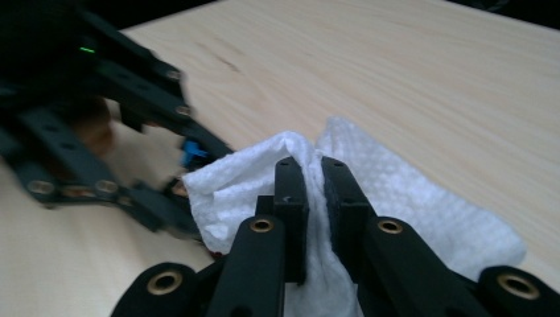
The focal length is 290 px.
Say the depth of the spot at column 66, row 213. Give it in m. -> 0.196 m.
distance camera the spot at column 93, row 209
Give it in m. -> 0.197 m.
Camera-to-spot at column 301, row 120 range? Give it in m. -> 0.251 m.
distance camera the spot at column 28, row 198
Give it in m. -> 0.206 m.
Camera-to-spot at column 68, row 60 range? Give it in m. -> 0.132 m.
